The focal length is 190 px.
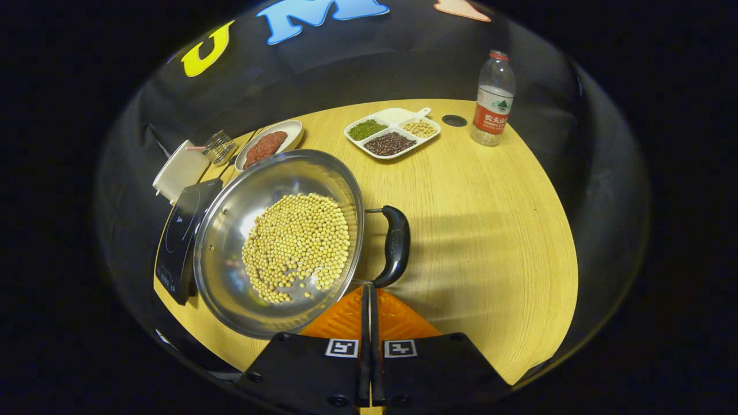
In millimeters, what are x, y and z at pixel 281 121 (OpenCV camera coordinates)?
(-320, -367, 537)

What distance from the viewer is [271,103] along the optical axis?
46.3 cm

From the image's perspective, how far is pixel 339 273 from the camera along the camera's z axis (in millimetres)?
201

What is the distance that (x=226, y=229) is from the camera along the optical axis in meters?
0.25

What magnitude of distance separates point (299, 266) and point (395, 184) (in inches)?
7.47

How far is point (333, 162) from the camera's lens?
0.22 meters

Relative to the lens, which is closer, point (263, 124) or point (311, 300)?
point (311, 300)

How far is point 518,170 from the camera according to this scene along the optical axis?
242mm

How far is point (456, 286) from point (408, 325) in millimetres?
120

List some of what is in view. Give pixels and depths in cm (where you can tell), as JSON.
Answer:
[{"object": "black induction cooktop", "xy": [176, 242]}, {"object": "steel pot", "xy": [230, 230], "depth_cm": 25.1}, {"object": "water bottle", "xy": [493, 98]}]

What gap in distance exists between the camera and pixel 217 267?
21.0cm

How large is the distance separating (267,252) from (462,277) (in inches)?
10.36

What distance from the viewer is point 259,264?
22.7cm

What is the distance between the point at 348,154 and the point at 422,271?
265 millimetres

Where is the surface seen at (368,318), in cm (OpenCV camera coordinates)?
(-0.1, 7.1, 9.2)

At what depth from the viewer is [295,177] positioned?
0.875ft

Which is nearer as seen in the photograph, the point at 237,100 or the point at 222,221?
the point at 222,221
